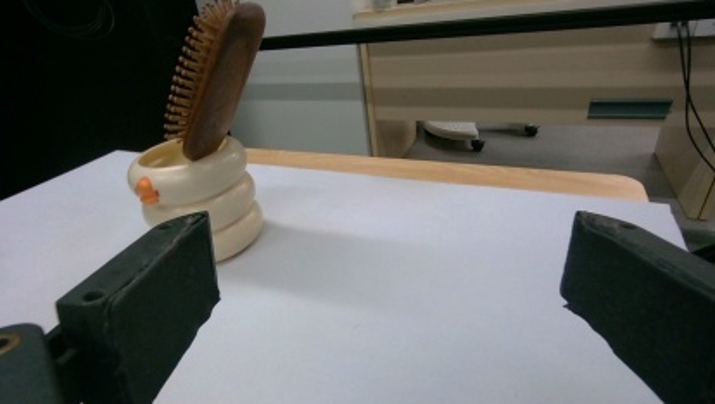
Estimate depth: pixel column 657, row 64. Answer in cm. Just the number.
109.8
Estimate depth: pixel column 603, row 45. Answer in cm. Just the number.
113.0
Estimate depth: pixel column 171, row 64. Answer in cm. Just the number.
145.4
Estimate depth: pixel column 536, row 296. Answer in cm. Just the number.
26.5
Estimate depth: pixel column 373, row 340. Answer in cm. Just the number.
25.0
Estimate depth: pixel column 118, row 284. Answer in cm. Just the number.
6.3
